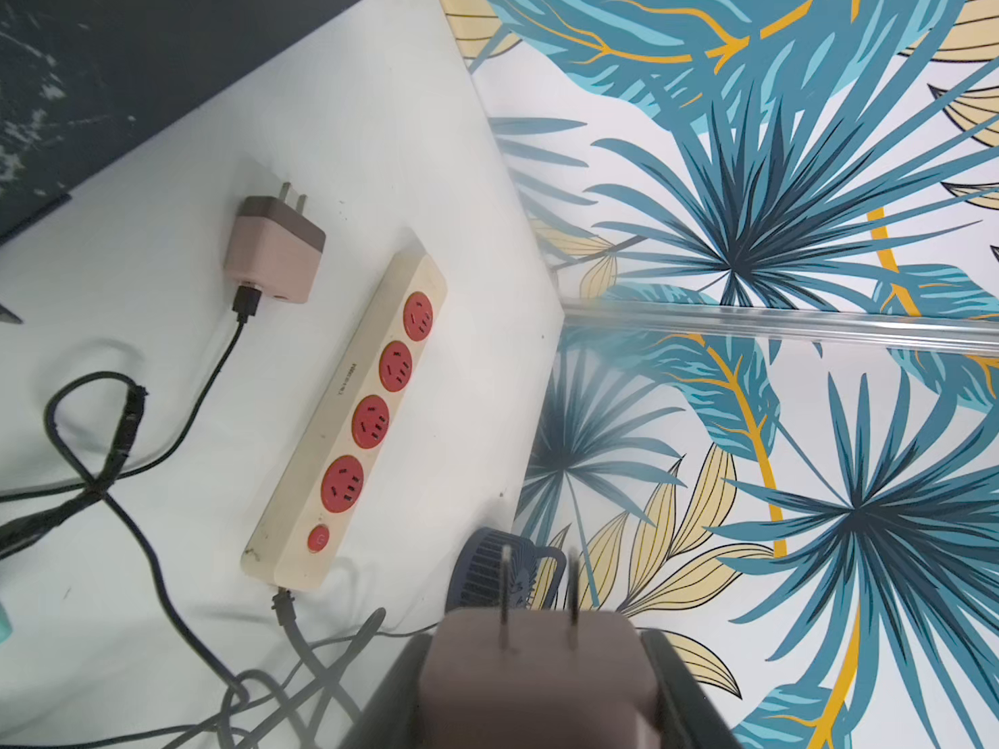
If the robot picked up the pink adapter seen at [536, 683], it would carry it to the power strip seen at [344, 423] by moving it to the left in the frame.
The pink adapter seen at [536, 683] is the target; the vertical direction the power strip seen at [344, 423] needs to travel in the image is down.
the depth move for the power strip seen at [344, 423] to reach the pink adapter seen at [536, 683], relative to the camera, is closer
